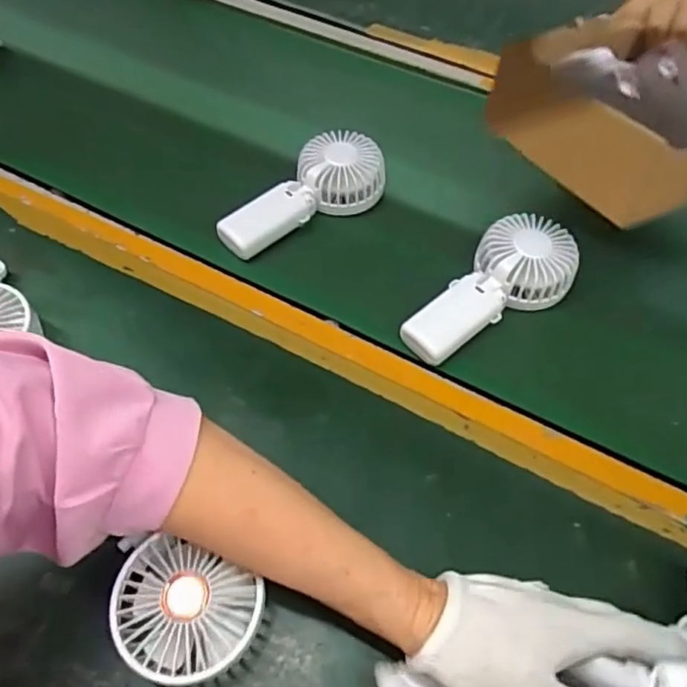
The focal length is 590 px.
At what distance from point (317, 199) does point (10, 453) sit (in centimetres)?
38.7

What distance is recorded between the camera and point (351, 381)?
47.7cm

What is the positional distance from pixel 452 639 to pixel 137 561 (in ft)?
0.625

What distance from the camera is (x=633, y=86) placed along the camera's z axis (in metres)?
0.469

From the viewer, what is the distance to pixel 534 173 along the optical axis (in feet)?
1.925

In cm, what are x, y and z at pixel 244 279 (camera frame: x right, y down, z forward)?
(-9.0, -5.8, 53.7)

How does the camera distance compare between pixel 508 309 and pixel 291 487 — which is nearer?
pixel 291 487

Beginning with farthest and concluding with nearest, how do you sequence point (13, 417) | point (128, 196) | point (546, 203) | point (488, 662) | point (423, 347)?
point (128, 196)
point (546, 203)
point (423, 347)
point (488, 662)
point (13, 417)

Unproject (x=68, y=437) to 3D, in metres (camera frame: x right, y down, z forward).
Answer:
(-0.132, 0.045, 0.281)

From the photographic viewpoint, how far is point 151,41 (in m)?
0.858

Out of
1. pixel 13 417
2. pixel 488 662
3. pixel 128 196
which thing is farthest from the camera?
pixel 128 196

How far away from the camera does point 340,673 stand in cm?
36.5

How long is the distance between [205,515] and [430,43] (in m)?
0.692

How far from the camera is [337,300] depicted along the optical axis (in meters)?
0.525

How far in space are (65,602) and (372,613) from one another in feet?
0.723

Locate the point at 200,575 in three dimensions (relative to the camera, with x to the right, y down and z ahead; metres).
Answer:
(-0.086, 0.139, 0.353)

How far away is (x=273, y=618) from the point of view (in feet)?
1.247

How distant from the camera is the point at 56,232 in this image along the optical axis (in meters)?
0.552

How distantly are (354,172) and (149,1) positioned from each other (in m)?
0.523

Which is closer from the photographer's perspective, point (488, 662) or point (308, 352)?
point (488, 662)

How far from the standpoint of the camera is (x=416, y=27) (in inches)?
30.52

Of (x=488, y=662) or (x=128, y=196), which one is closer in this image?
(x=488, y=662)

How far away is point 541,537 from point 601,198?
25.1 cm
